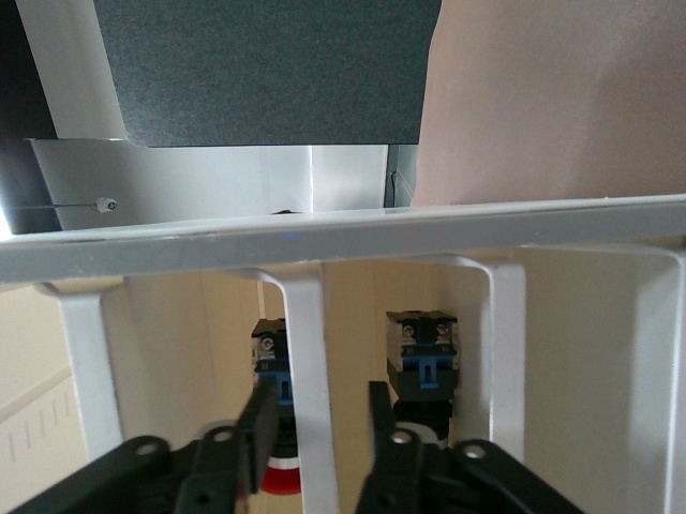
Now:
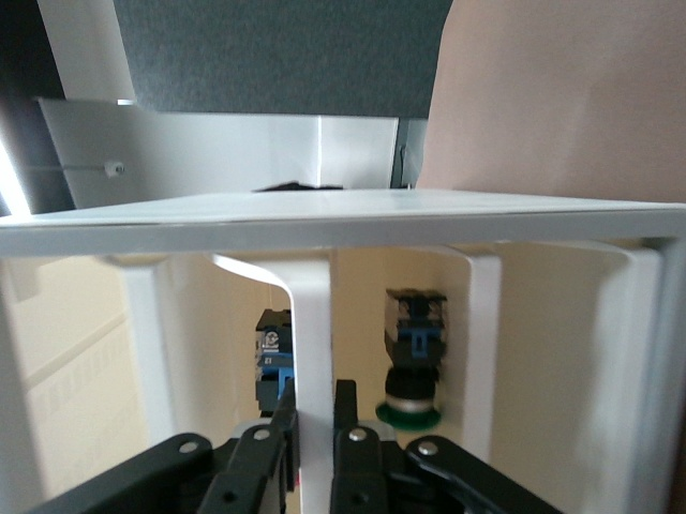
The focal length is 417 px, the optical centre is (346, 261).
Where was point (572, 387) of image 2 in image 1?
[610, 416]
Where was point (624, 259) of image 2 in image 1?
[665, 262]
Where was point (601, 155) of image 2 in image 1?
[618, 152]
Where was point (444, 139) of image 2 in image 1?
[437, 155]
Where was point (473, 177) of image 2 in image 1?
[471, 190]
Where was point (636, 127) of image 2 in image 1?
[658, 116]
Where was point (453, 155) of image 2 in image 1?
[449, 170]
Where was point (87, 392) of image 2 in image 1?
[38, 449]
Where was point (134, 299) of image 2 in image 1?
[76, 334]
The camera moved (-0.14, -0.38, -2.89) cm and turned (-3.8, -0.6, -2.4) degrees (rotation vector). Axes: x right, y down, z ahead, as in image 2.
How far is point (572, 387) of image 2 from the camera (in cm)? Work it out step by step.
In image 1: (610, 416)
Lens distortion: small
Corrected for the turn = (610, 416) rotated by (3.8, 0.6, 2.4) degrees = (604, 397)
Shift in x = 604 − 572 = 32 px
Pixels from centre = 604 − 346 = 258 px
Depth = (focal length × move right − pixels from centre × move ahead) / shift = (417 × (-0.14) − 258 × (-2.89)) / 32 = (-58.38 − (-745.62)) / 32 = 687.24 / 32 = 21.5 cm
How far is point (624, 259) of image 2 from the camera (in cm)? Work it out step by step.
In image 1: (665, 262)
Lens distortion: small
Corrected for the turn = (665, 262) rotated by (3.8, 0.6, 2.4) degrees = (673, 248)
Shift in x = 673 − 624 = 49 px
Pixels from centre = 673 − 346 = 327 px
Depth = (focal length × move right − pixels from centre × move ahead) / shift = (417 × (-0.14) − 327 × (-2.89)) / 49 = (-58.38 − (-945.03)) / 49 = 886.65 / 49 = 18.1 cm
